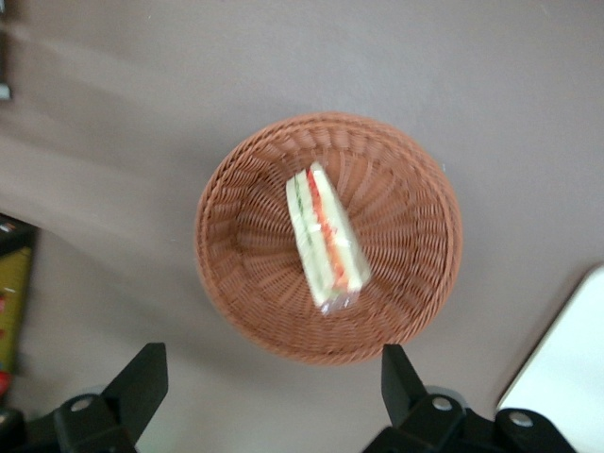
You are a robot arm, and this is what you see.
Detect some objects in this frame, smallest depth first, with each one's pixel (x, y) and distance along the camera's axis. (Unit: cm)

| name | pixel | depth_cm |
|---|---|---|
| wrapped sandwich | [336, 268] | 34.0 |
| brown wicker basket | [404, 212] | 42.9 |
| yellow and black box | [17, 238] | 44.1 |
| white rectangular board | [562, 380] | 49.5 |

